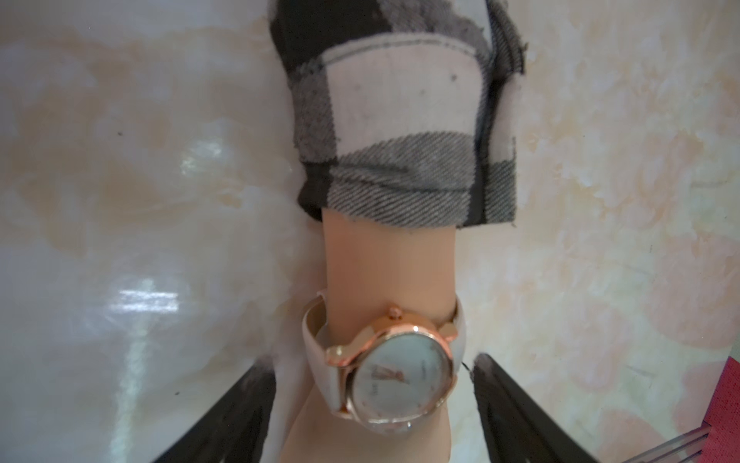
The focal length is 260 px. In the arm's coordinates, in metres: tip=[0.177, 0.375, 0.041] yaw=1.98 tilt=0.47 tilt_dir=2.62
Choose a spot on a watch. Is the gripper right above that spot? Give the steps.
Watch: pixel (363, 378)
Spot straight below the gripper: (370, 376)
Error right in the image ≈ -0.009 m
Error up in the image ≈ 0.013 m
Image right, in the arm's axes = (cos(yaw), sin(yaw)) = (cos(1.98), sin(1.98)) = (-0.398, 0.917)
Image up, in the arm's axes = (-sin(yaw), cos(yaw)) = (-0.917, -0.398)
Move = error right × image right + error up × image up = -0.009 × (-0.398, 0.917) + 0.013 × (-0.917, -0.398) = (-0.008, -0.013) m
Goal = tip + move = (0.177, 0.375) + (-0.008, -0.013) = (0.169, 0.362) m
Length of the move = √((-0.008)² + (-0.013)²) = 0.015 m
Lined up (within 0.02 m)? 0.015 < 0.02, so yes
